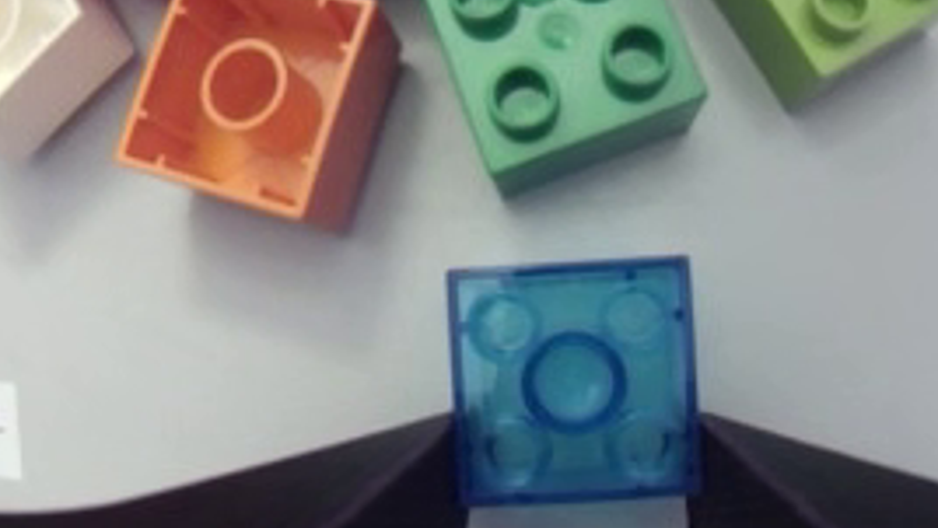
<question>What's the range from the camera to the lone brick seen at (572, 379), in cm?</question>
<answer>That's 10 centimeters.</answer>
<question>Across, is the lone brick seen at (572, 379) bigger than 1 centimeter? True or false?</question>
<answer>true</answer>
